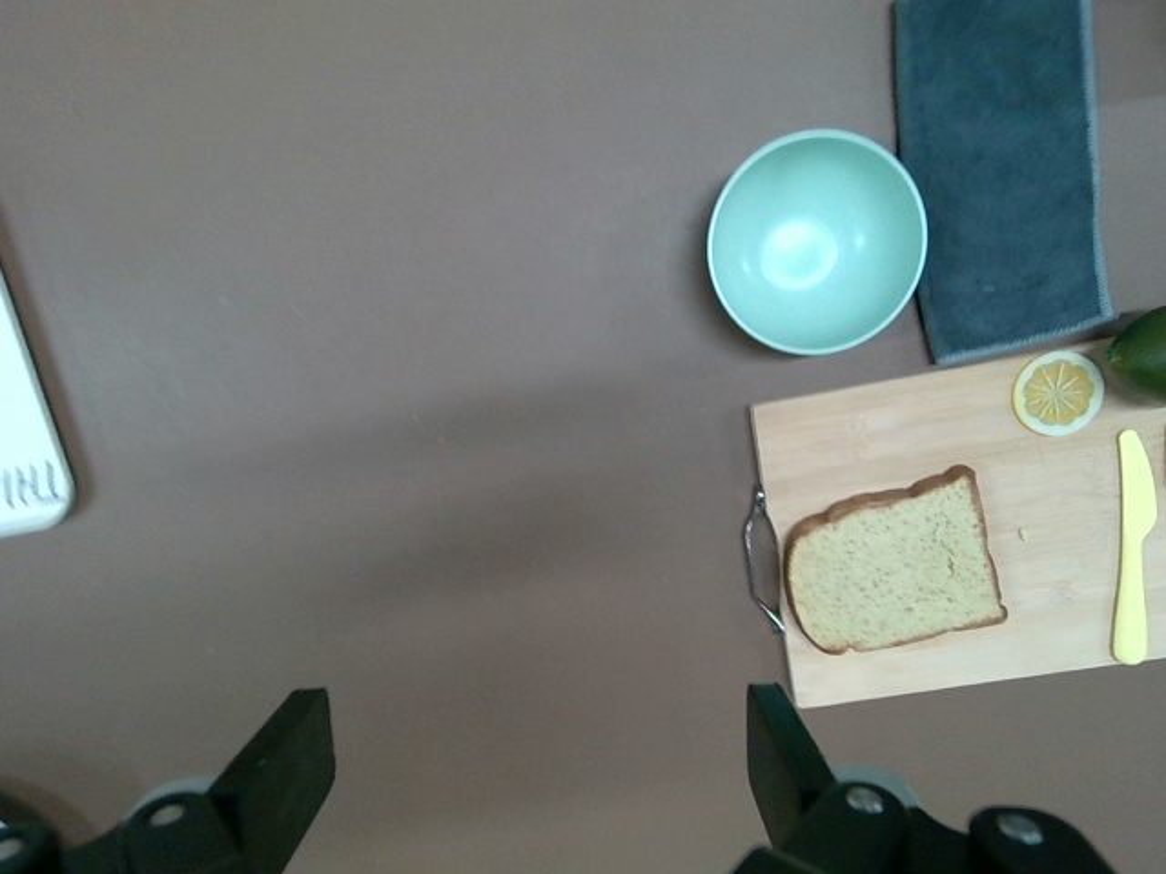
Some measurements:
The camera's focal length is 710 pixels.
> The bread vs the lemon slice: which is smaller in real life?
The lemon slice
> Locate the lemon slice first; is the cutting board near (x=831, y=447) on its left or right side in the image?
Left
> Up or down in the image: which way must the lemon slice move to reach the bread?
Down
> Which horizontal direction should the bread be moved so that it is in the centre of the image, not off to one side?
Left
